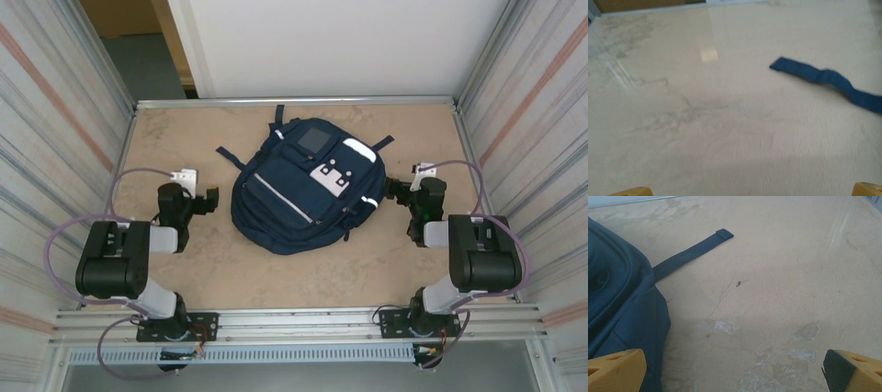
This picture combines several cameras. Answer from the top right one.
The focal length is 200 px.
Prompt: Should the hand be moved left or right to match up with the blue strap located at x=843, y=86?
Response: right

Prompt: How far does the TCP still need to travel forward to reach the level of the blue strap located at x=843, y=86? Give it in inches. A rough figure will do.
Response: 5

